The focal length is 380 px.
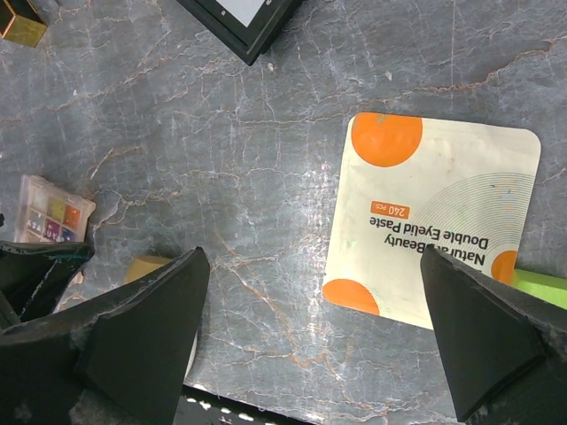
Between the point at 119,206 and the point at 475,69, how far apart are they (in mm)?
257

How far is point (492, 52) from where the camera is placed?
7.14 inches

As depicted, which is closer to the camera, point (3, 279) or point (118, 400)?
point (118, 400)

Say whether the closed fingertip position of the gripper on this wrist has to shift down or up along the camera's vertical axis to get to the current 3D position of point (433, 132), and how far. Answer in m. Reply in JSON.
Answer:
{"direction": "up", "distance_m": 0.060}

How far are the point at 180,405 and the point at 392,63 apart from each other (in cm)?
27.9

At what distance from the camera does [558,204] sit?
17.5cm

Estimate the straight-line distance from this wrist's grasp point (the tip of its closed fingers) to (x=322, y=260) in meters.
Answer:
0.084

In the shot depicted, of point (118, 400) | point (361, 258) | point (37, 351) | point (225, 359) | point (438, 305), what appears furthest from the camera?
point (225, 359)

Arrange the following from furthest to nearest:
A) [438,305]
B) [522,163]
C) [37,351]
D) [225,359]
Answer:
[225,359]
[522,163]
[438,305]
[37,351]

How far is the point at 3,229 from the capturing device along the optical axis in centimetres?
36.3

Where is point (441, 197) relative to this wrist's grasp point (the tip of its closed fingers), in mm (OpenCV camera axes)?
(72, -25, 46)

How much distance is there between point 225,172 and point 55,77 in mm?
172

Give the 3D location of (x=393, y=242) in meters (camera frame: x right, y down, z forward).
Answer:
(0.062, 0.017, 0.208)

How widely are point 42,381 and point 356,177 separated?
17.8 cm

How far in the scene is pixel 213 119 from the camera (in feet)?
0.837

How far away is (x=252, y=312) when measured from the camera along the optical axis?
0.842ft

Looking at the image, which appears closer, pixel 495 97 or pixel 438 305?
pixel 438 305

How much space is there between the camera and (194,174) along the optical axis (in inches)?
10.49

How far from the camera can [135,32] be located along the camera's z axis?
27.6cm

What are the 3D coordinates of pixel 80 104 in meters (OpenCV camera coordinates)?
(-0.154, -0.083, 0.306)

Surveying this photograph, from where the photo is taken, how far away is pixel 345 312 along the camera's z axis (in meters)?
0.228

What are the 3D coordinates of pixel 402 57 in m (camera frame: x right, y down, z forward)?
(0.064, -0.084, 0.200)

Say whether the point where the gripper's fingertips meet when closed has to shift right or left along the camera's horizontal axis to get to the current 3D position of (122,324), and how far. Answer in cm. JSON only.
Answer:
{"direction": "left", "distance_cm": 4.8}

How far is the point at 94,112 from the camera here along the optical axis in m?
0.301

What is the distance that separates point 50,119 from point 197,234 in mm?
164

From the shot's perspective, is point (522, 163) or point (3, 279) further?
point (3, 279)

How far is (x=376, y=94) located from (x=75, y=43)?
0.236 metres
